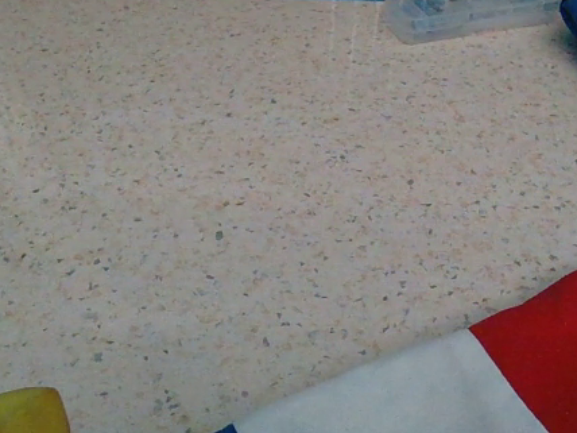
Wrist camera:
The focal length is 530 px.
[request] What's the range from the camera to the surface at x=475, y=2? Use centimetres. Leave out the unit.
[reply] 36.1
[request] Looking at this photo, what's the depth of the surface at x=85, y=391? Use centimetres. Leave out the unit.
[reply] 18.0
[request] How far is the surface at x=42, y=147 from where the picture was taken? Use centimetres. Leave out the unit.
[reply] 27.6
